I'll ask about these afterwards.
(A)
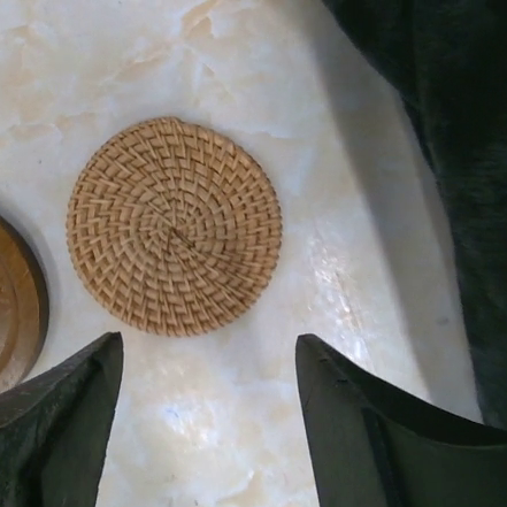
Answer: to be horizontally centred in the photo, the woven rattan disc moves right.
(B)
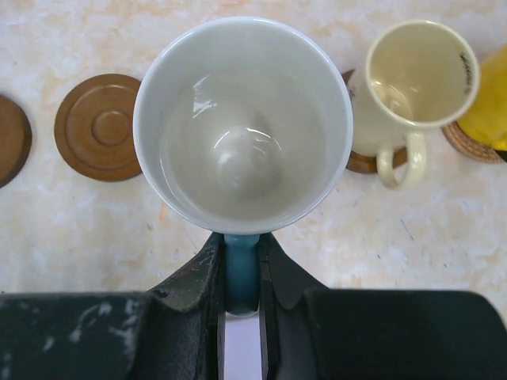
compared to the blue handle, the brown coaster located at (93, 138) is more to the left in this shot.
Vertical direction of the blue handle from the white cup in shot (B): down
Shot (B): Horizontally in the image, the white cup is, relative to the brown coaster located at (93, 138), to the right.
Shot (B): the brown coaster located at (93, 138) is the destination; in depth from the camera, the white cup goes farther
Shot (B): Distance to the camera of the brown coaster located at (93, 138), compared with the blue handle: farther.
